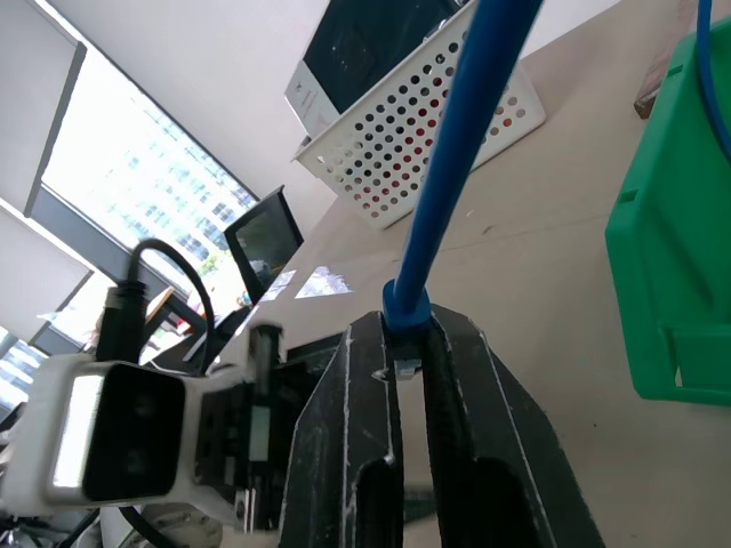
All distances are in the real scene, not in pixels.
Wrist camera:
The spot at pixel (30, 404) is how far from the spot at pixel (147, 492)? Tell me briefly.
approx 0.045 m
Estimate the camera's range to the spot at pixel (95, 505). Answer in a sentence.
The depth is 0.129 m.
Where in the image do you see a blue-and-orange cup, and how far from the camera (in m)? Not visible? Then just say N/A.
N/A
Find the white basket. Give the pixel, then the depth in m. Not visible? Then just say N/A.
(423, 125), 0.468 m
